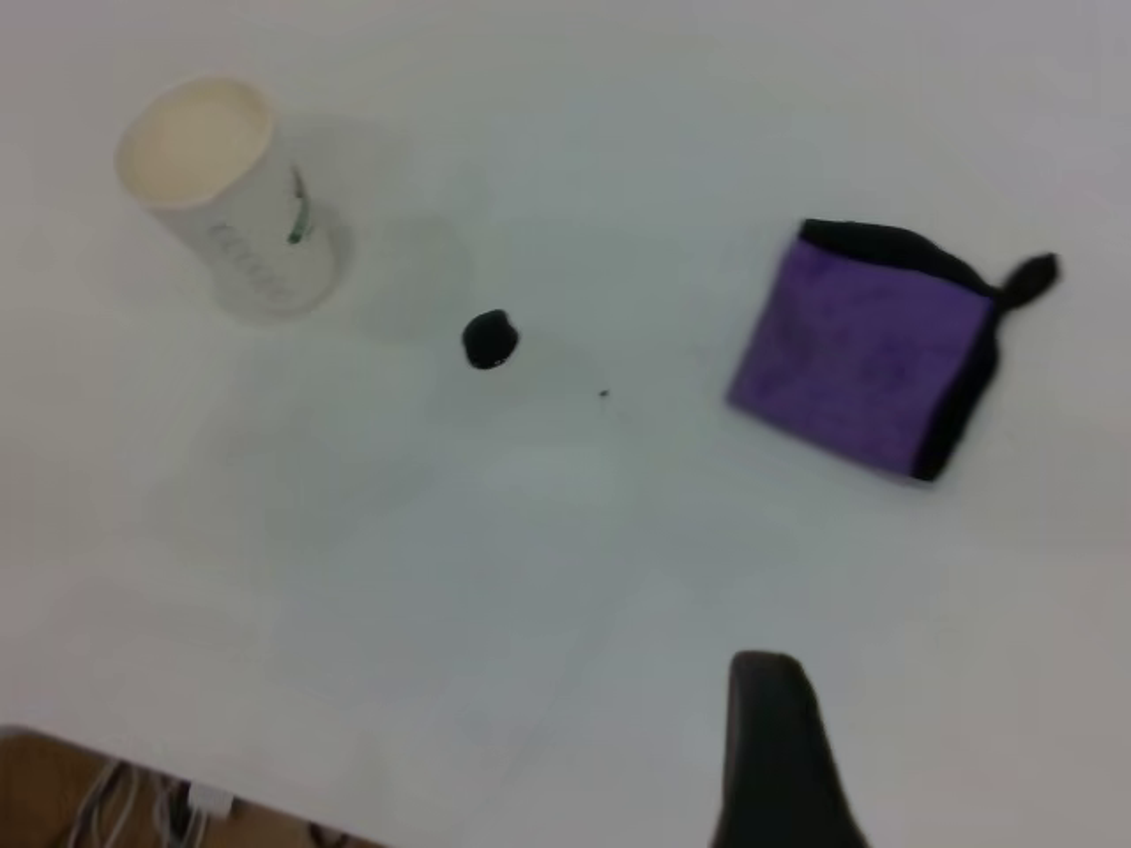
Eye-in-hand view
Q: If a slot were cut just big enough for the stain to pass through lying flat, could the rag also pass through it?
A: No
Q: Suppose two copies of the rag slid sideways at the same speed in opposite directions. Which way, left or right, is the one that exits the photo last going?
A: Left
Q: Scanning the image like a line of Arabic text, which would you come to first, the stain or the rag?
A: The rag
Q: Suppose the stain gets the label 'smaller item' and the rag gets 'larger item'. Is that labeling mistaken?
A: No
